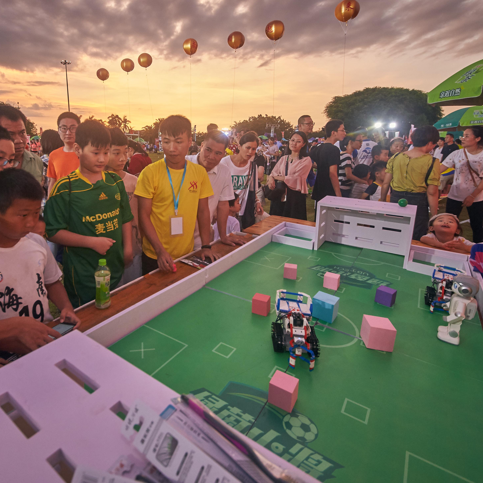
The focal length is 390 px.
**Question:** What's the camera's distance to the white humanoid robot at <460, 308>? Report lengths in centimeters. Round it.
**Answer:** 148 centimeters

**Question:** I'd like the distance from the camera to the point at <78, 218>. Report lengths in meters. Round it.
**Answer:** 1.91 meters

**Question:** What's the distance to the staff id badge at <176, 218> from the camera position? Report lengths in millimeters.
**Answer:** 2141 millimeters

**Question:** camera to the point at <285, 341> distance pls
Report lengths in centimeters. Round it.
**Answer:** 137 centimeters

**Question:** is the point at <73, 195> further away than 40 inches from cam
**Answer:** yep

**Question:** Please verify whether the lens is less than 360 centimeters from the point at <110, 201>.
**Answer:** yep

